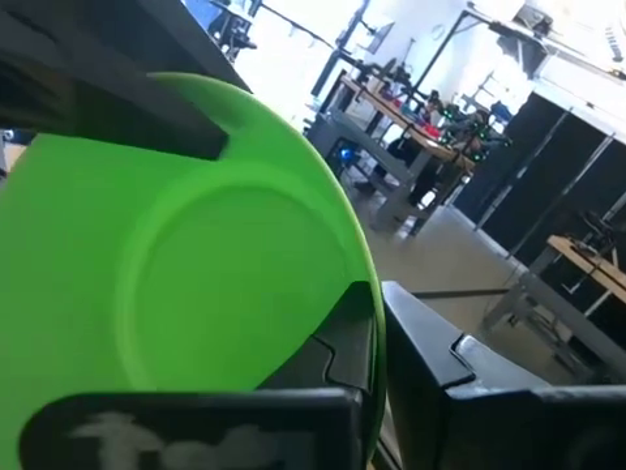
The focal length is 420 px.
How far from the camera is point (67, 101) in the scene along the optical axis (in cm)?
10.0

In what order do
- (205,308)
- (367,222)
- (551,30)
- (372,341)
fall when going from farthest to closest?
(551,30), (367,222), (205,308), (372,341)

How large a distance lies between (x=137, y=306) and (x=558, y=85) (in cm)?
548.9

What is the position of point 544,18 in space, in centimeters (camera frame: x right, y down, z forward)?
(255.7, -238.5, 447.0)

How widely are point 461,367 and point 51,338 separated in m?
0.125

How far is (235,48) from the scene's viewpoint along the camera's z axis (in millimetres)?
4490

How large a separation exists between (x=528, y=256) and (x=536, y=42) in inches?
93.06

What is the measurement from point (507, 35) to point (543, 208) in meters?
1.910

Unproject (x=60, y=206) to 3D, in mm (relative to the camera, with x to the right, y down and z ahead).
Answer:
(-76, -8, 134)

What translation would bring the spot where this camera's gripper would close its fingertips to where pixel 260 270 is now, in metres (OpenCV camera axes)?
(-0.035, -0.006, 0.031)

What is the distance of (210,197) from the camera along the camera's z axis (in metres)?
0.144

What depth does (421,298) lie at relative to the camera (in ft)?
9.252

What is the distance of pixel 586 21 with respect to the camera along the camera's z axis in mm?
4334

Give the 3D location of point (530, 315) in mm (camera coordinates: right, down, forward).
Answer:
(1551, 573, 2924)

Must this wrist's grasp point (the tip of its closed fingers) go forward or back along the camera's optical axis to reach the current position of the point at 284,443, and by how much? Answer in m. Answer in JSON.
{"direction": "back", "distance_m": 0.074}

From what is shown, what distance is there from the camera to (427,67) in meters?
4.484

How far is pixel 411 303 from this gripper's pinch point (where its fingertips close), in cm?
2.0

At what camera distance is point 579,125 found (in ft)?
14.171

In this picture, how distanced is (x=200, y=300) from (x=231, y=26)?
4.718 metres

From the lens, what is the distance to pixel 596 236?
2.816 metres

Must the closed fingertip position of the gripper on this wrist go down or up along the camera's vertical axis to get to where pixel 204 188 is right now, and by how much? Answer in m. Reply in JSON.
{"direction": "up", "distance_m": 0.033}

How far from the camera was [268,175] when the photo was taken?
13.5cm

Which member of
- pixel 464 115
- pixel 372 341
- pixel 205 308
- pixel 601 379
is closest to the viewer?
pixel 372 341

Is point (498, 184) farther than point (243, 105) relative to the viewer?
Yes

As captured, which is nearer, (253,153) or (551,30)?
(253,153)

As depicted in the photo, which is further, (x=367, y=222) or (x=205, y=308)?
(x=367, y=222)

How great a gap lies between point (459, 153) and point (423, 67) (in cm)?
143.9
